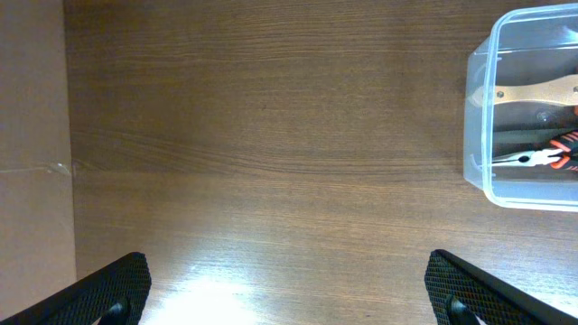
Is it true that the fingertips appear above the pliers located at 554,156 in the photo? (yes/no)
No.

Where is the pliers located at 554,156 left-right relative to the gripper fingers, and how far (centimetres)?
Close to 30.7 cm right.

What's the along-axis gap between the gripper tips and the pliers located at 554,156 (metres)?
I'd say 0.237 m.

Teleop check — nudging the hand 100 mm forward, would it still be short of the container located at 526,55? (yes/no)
Yes

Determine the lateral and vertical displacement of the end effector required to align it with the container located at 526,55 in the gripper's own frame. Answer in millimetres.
The gripper should go 284 mm right and 36 mm up.

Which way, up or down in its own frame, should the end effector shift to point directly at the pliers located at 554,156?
For pointing at the pliers located at 554,156, the required vertical shift in the end effector's frame is down.

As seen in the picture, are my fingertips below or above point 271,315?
In the picture, the fingertips are above point 271,315.

